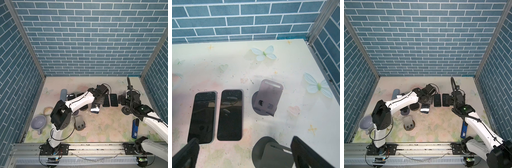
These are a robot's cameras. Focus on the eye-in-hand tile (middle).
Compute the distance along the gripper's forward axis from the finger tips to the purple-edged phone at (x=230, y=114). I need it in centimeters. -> Something like 16.4 centimeters.
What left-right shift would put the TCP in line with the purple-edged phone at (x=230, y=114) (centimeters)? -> About 3.7 centimeters left.
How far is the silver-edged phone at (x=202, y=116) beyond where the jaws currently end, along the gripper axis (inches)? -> 6.4 inches or so.
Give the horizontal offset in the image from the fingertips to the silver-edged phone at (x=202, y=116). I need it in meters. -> It comes to 0.122 meters left.
